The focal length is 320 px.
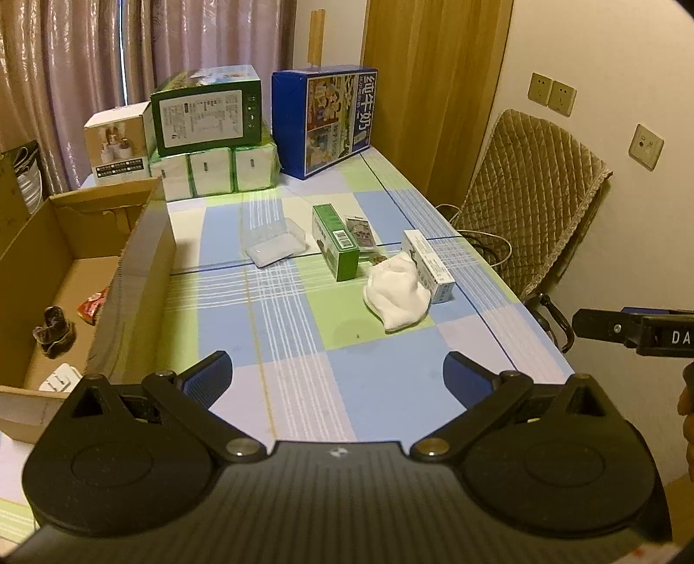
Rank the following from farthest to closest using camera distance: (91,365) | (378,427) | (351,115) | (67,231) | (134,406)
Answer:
(351,115) → (67,231) → (378,427) → (91,365) → (134,406)

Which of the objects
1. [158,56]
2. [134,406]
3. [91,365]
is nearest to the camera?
[134,406]

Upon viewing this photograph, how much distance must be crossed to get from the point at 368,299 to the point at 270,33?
1.462 m

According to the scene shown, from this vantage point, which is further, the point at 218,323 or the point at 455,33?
the point at 455,33

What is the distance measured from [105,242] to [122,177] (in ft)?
0.640

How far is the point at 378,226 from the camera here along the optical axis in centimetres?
57.1

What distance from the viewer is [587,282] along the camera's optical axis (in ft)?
2.411

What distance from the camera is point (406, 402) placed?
1.065 feet

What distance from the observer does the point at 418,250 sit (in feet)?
1.533

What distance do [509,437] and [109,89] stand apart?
178.8 centimetres

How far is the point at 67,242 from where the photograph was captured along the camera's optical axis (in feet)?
1.320

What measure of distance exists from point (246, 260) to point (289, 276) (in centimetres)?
7.5

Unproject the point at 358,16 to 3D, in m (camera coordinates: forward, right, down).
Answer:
(0.661, 0.054, -0.691)

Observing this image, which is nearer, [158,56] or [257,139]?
[257,139]

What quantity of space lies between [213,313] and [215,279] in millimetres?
65

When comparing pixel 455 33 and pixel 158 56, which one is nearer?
pixel 455 33

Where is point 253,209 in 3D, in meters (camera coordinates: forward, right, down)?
(0.579, -0.159, -0.122)

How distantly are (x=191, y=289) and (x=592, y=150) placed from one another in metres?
0.982

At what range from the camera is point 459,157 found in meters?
1.045

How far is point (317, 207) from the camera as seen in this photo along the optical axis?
49.2cm

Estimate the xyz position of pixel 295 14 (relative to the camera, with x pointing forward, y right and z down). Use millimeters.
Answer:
(1152, -205, -1230)

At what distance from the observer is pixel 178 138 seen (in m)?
0.506

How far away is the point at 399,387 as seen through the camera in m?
0.339
